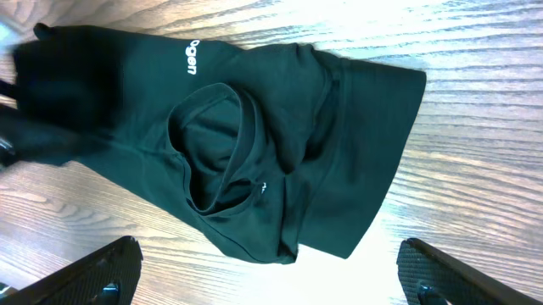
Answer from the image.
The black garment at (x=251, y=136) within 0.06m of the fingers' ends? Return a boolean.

False

